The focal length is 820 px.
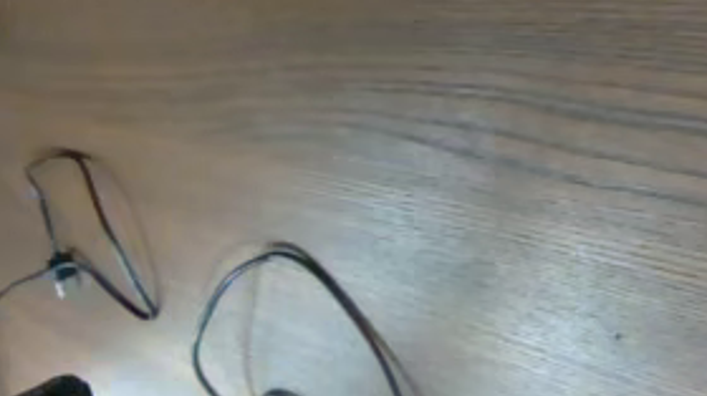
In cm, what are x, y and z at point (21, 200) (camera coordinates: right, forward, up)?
(-23.3, 63.2, 0.0)

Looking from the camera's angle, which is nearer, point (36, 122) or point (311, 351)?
point (311, 351)

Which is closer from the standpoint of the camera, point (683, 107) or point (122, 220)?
point (683, 107)

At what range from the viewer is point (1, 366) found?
0.93 meters

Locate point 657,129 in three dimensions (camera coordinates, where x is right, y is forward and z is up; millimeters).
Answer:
(80, 207, 18)

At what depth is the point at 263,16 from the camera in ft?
1.04

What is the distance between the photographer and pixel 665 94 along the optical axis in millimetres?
200

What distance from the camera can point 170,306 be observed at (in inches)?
20.17

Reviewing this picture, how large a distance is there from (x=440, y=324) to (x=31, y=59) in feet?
1.03

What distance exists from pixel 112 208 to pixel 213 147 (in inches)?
5.83

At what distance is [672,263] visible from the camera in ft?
0.73

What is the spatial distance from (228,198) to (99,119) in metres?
0.11

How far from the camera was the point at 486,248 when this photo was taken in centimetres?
27.9

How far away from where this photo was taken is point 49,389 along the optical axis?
94mm

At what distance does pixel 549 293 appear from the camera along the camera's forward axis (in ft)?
0.87

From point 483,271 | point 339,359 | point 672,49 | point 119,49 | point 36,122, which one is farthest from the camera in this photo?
point 36,122

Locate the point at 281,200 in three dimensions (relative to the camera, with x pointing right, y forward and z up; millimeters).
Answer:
(-30, 366, -1)

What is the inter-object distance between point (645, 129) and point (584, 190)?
0.103 ft

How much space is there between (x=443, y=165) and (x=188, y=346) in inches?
11.44

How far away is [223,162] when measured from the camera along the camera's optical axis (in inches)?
15.36

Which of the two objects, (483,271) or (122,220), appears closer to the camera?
(483,271)

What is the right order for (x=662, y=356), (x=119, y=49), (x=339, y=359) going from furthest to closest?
(x=119, y=49), (x=339, y=359), (x=662, y=356)

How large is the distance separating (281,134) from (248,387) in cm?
19.0
